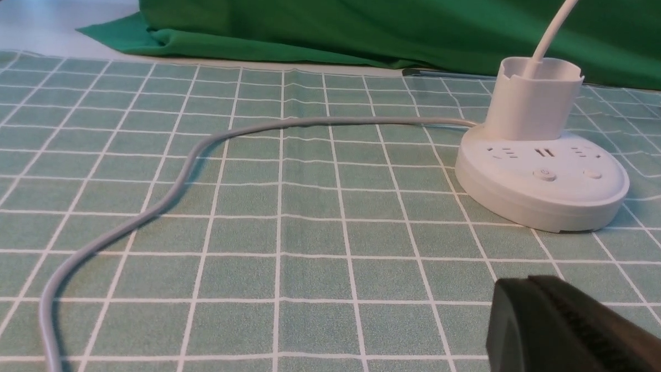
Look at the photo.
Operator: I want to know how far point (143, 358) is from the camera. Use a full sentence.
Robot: The camera is separated from point (143, 358) by 261 millimetres.
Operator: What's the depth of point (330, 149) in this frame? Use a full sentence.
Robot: The image puts point (330, 149) at a depth of 446 millimetres.
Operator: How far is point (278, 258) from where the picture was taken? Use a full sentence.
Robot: The distance between the lens and point (278, 258) is 329 millimetres.
